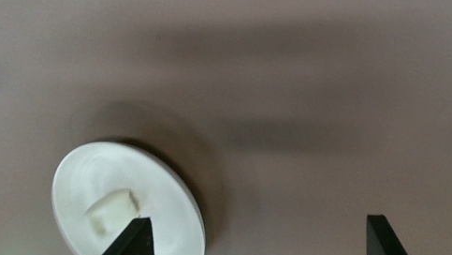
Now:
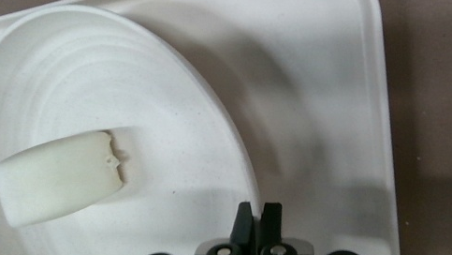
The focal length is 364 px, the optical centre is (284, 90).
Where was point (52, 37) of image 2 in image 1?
out of view
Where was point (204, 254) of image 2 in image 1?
on the gripper
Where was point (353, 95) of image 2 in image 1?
out of view
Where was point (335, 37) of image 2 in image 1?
out of view
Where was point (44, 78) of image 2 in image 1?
out of view
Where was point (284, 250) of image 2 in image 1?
on the gripper
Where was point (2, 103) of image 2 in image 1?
out of view
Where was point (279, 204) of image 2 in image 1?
on the gripper
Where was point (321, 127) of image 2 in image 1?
out of view
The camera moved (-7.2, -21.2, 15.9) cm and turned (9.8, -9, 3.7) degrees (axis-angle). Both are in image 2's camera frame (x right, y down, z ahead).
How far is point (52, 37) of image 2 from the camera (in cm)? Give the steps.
Match in image 1: out of view, so can't triangulate
Estimated depth ≈ 17.5 cm
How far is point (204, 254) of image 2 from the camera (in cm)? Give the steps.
Match in image 1: it moves with the camera, so can't triangulate
Estimated depth ≈ 12.2 cm
